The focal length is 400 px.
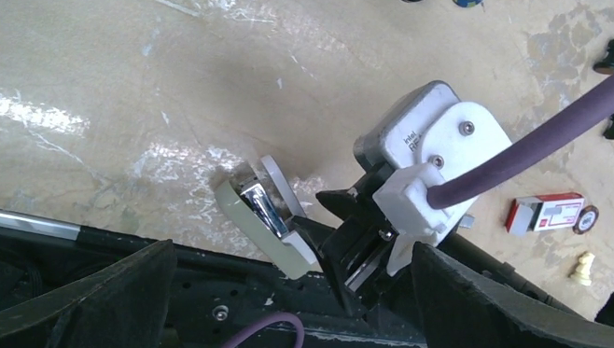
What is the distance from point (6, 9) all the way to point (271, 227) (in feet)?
0.67

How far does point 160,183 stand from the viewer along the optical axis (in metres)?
0.29

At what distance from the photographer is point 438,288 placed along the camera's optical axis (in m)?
0.12

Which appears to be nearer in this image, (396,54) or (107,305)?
(107,305)

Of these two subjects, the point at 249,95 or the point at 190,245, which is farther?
the point at 190,245

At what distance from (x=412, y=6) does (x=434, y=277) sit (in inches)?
9.57

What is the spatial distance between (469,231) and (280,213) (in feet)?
0.73

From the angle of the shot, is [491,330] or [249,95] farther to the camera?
[249,95]

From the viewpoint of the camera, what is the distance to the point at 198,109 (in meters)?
0.28

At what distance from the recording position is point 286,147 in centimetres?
30.9

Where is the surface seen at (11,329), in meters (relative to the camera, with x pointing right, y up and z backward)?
(-0.052, -0.027, -0.070)

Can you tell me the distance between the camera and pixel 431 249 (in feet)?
0.42

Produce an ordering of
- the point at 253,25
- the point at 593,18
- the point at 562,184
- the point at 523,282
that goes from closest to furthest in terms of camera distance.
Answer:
the point at 523,282, the point at 253,25, the point at 593,18, the point at 562,184

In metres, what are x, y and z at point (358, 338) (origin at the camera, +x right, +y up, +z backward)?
(0.054, -0.172, -0.414)

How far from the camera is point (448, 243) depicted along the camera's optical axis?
0.20 metres

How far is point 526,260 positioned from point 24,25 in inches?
20.87

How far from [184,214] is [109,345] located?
208 mm

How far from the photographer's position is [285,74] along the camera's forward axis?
287 mm

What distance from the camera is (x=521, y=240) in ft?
1.51

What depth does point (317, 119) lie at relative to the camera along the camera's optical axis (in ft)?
1.02

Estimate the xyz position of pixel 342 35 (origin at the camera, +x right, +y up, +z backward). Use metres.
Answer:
(0.026, 0.100, -0.291)

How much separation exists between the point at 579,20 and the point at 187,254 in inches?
15.87

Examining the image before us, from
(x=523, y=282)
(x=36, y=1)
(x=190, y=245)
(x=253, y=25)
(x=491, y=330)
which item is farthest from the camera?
(x=190, y=245)
